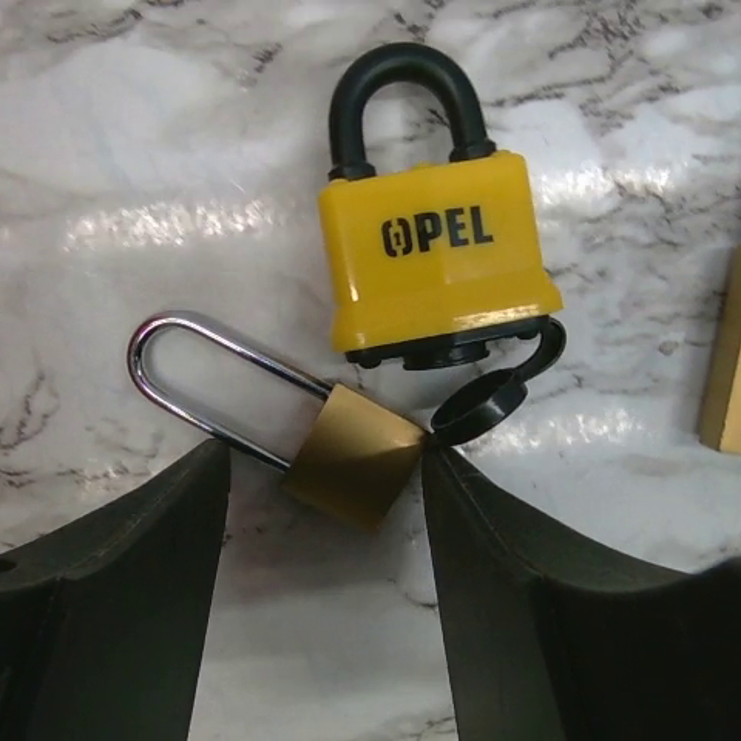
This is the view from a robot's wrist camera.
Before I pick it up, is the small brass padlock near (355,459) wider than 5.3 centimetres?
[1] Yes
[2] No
[2]
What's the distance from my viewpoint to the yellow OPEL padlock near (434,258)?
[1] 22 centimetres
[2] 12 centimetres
[2]
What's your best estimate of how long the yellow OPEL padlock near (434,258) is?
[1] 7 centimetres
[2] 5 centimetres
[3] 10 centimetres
[1]
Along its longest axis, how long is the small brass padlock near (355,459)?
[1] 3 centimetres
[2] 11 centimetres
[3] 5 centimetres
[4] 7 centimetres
[4]
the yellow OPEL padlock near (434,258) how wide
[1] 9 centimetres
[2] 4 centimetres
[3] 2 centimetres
[2]
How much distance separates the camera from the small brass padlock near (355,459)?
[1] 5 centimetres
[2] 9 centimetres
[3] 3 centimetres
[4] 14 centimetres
[4]
